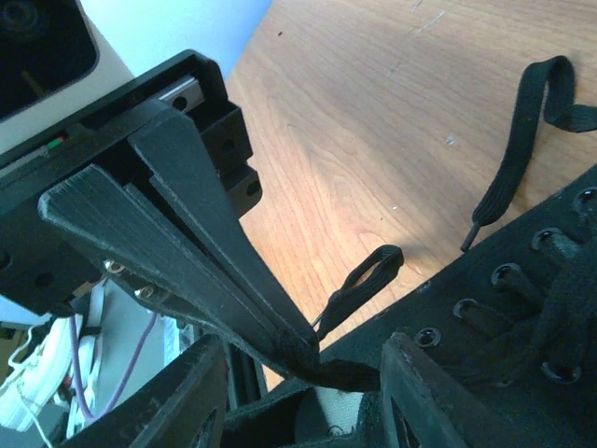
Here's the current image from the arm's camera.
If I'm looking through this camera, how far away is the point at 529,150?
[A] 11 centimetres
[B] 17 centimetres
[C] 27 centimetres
B
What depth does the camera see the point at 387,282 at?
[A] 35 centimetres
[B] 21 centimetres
B
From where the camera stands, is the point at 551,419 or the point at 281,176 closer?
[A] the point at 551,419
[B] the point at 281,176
A
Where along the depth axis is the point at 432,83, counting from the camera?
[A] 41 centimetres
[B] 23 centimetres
B
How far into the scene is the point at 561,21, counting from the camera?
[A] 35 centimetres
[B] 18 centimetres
B
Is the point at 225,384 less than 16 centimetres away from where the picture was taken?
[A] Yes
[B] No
A
